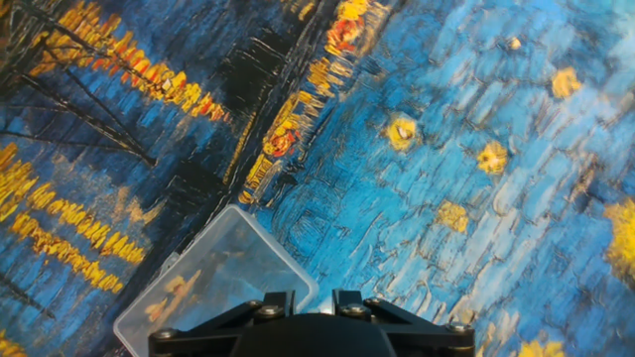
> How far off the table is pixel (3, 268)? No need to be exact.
0 cm.
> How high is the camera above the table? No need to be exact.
35 cm.
